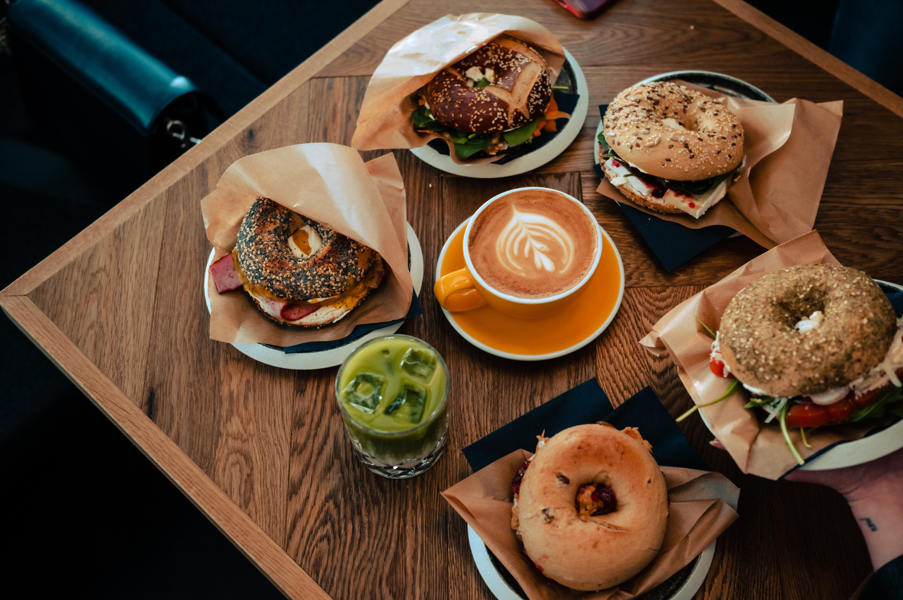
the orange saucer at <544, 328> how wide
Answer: ~5.9 in
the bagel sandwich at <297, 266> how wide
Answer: ~4.9 in
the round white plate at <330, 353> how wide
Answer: ~6.4 in
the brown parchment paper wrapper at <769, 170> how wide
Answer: ~6.7 in
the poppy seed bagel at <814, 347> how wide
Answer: ~4.8 in
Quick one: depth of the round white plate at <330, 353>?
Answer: ~26.7 in
